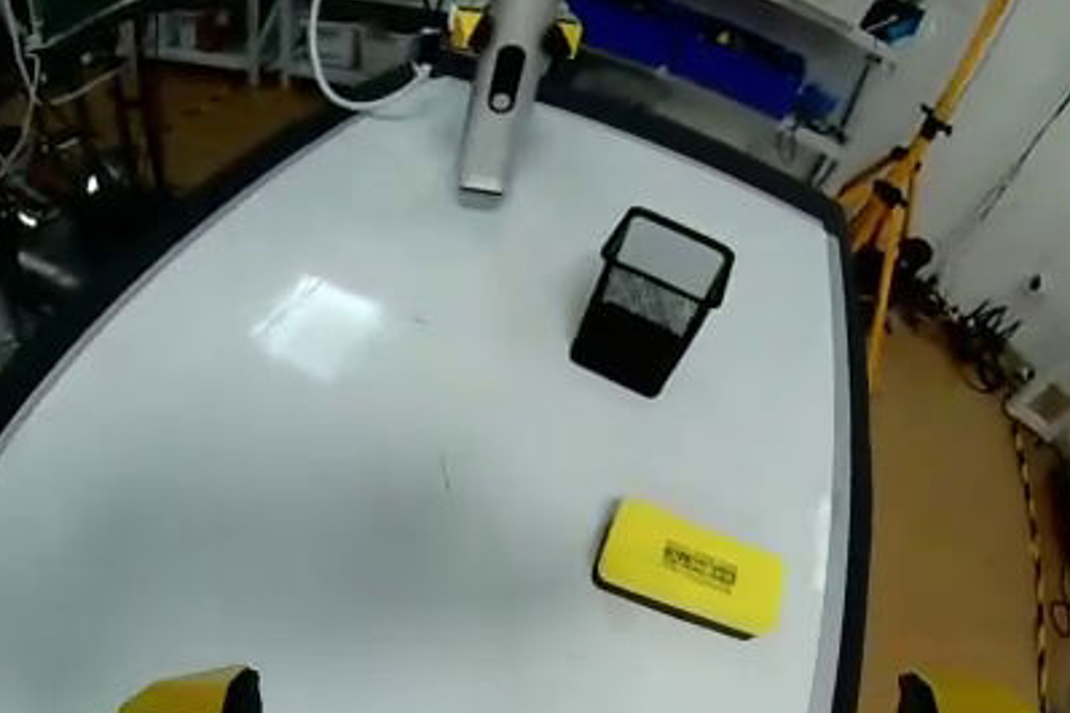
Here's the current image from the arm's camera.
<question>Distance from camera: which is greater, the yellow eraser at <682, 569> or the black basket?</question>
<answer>black basket</answer>
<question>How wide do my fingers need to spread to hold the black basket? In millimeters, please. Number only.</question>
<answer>69</answer>
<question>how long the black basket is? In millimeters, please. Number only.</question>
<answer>118</answer>
